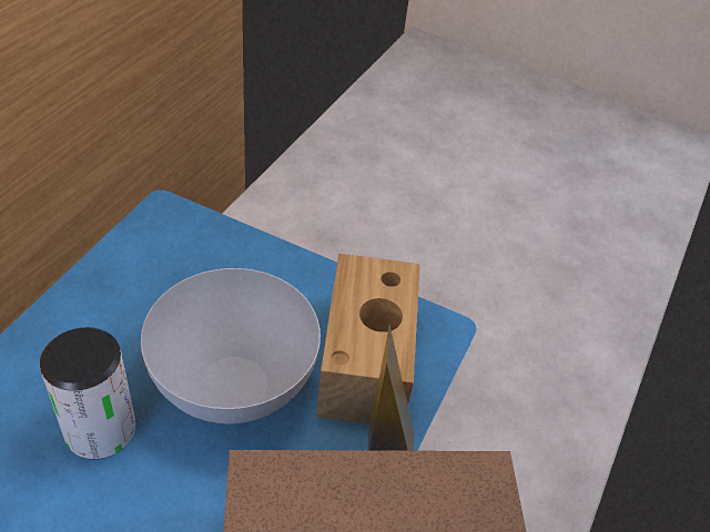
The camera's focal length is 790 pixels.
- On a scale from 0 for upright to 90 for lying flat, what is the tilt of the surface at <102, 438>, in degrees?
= 0
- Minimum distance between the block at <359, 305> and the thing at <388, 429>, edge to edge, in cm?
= 0.4
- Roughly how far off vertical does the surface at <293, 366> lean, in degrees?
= 39
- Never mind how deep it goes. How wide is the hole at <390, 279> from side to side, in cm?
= 2.0
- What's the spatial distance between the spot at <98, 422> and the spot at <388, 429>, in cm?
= 25.6
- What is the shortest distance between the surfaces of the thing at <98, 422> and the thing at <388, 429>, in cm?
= 22.4
